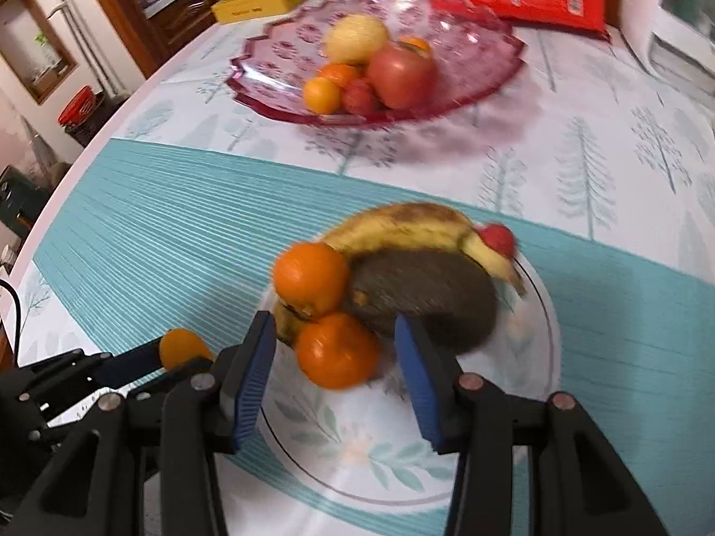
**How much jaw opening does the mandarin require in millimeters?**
approximately 45 millimeters

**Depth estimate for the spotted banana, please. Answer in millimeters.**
approximately 189 millimeters

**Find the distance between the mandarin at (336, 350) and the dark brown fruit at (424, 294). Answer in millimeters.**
approximately 53 millimeters

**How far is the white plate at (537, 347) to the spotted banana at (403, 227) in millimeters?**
approximately 115 millimeters

